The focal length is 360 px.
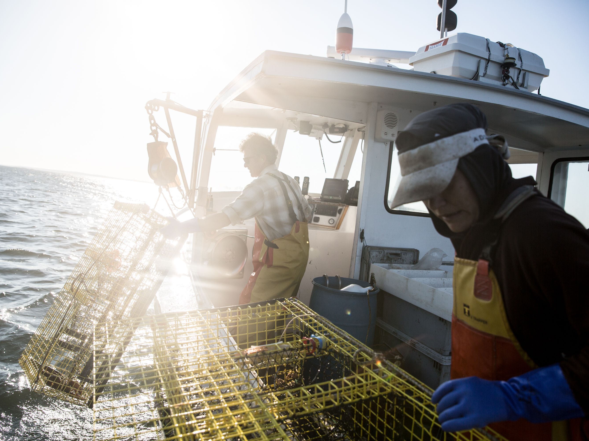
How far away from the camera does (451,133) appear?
100 cm

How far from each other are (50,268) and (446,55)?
11.1 meters

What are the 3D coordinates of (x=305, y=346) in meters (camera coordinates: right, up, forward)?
(0.06, -0.62, 1.78)

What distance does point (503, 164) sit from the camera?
104 centimetres

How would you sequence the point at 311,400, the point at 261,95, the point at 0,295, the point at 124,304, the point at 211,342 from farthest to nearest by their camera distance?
the point at 0,295
the point at 261,95
the point at 124,304
the point at 211,342
the point at 311,400

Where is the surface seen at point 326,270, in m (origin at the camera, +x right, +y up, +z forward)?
(0.40, -0.62, 4.51)

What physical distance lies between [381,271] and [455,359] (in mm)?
2231

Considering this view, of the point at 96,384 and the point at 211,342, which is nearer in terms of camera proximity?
the point at 96,384

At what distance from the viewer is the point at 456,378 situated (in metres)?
1.33

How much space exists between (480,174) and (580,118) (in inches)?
140

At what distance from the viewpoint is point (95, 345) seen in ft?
5.61

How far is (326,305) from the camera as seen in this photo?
3142 mm

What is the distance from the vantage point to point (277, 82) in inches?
132

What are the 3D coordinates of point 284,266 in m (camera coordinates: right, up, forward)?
(-0.10, -0.43, 3.36)

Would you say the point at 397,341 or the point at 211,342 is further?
the point at 397,341

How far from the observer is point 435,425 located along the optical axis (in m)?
1.59

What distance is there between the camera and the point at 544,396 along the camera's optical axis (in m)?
0.85

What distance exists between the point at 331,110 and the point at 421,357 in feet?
8.75

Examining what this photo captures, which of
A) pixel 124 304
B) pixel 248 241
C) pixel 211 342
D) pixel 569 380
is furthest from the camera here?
pixel 248 241

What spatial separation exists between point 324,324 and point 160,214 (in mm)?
1569

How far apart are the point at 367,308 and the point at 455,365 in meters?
1.81

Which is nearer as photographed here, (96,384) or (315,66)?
(96,384)

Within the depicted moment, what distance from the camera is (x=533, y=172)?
18.3ft
